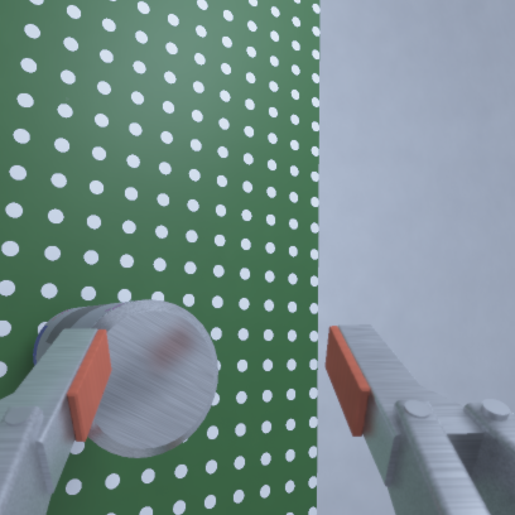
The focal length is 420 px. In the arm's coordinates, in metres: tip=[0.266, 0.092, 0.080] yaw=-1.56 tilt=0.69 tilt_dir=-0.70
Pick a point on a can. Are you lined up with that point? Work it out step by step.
Can: pixel (145, 374)
Spot straight below the gripper: (173, 342)
Offset right in the image ≈ -0.009 m
Offset up in the image ≈ -0.010 m
Image right, in the arm's axes = (cos(yaw), sin(yaw)) = (cos(-1.56), sin(-1.56)) = (0.011, -1.000)
Image up, in the arm's axes = (-sin(yaw), cos(yaw)) = (1.000, 0.011)
Move = offset right × image right + offset up × image up = -0.009 × (0.011, -1.000) + (-0.010) × (1.000, 0.011) = (-0.010, 0.009) m
New position = tip + move = (0.266, 0.092) + (-0.010, 0.009) = (0.256, 0.101) m
Distance to move = √((-0.010)² + 0.009²) = 0.013 m
Lined up (within 0.02 m)? 0.013 < 0.02, so yes
